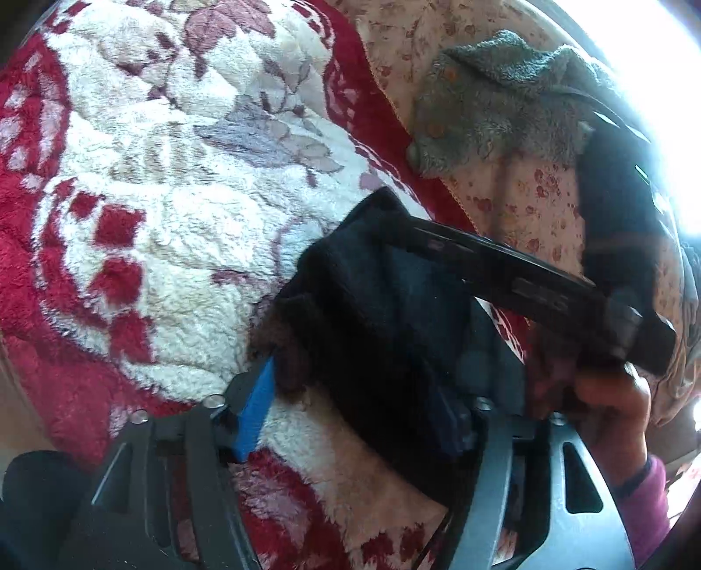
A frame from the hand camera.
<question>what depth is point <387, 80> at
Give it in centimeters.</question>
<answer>35.8 centimeters.</answer>
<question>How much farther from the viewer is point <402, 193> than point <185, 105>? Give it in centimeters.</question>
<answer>14.1 centimeters.</answer>
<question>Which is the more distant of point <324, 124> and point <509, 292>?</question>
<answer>Point <324, 124>.</answer>
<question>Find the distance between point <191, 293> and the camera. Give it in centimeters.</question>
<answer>10.8 centimeters.</answer>
